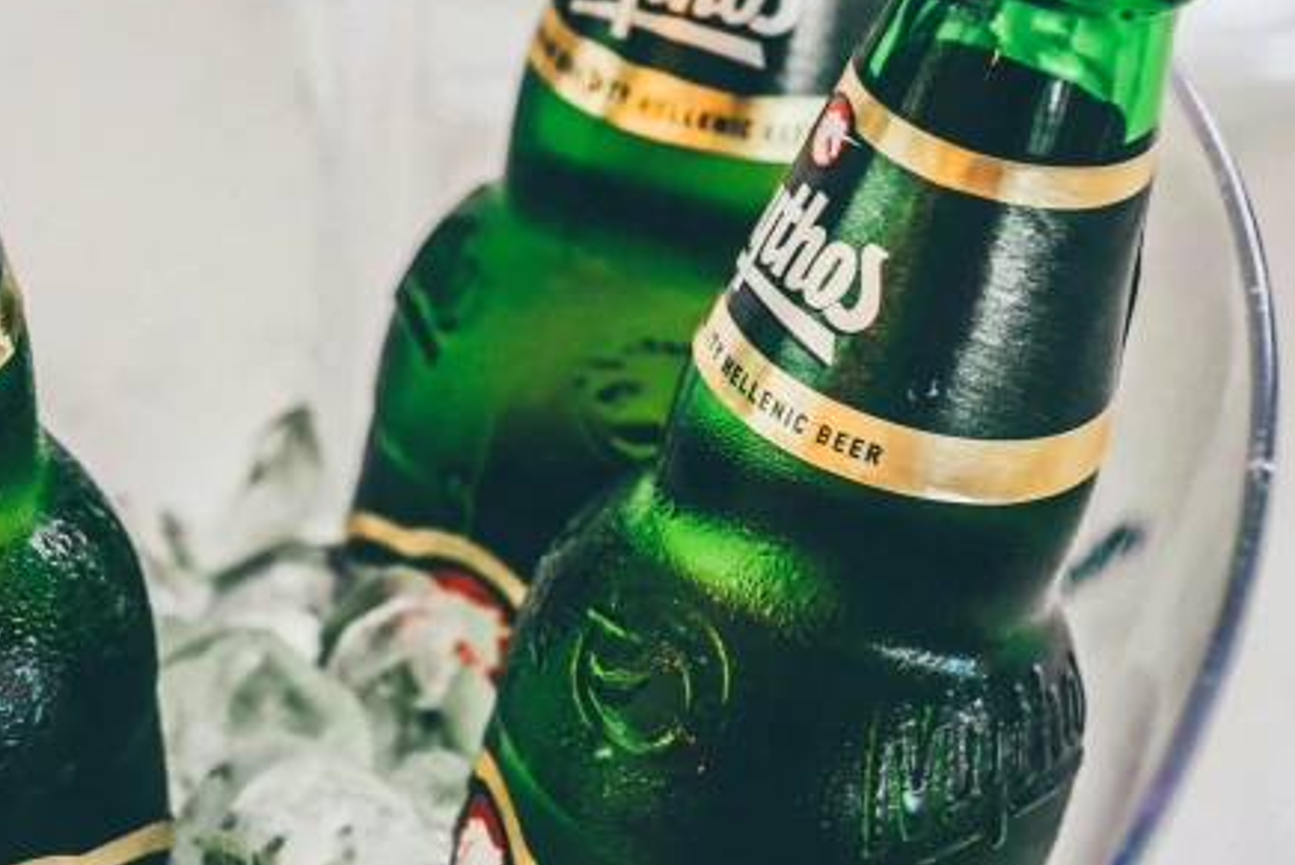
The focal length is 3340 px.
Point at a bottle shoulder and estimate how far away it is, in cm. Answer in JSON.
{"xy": [785, 720], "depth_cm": 37.0}
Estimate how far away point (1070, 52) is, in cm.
34.1
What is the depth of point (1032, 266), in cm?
34.8
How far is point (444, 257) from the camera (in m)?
0.481
